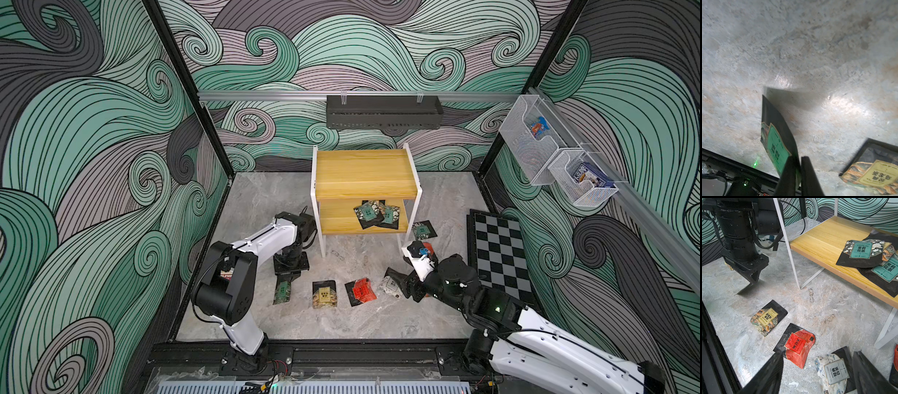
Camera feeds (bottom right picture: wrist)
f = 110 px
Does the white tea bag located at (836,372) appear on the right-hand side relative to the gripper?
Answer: yes
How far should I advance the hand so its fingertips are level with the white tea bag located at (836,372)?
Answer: 86 millimeters
